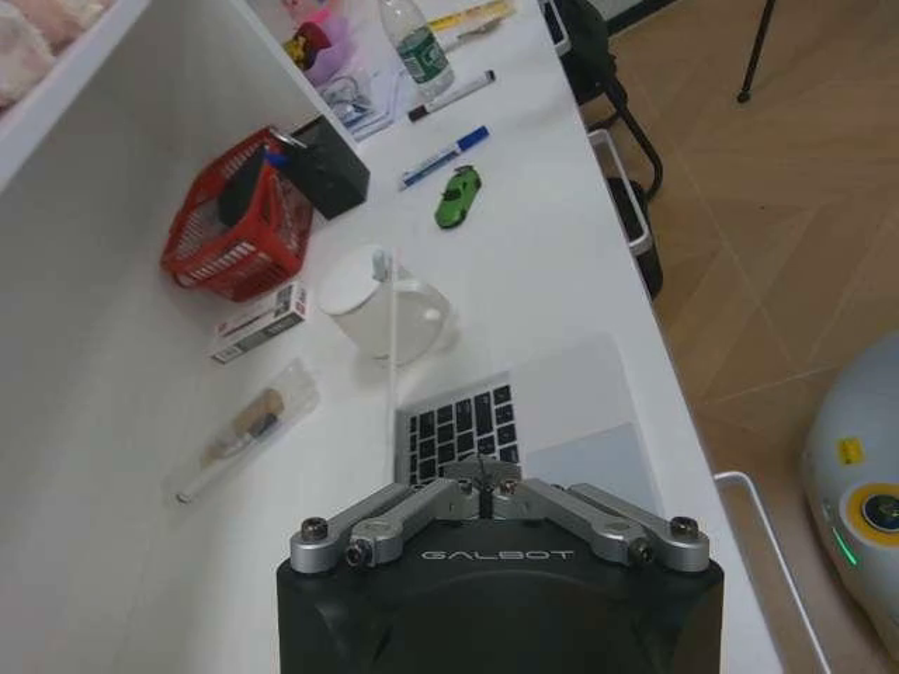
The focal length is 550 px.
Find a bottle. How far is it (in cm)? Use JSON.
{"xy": [416, 45], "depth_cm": 79.4}
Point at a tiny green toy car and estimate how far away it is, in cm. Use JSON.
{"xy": [464, 186], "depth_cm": 65.0}
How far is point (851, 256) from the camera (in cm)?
117.8
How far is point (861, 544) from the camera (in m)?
0.748
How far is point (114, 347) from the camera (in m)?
0.657
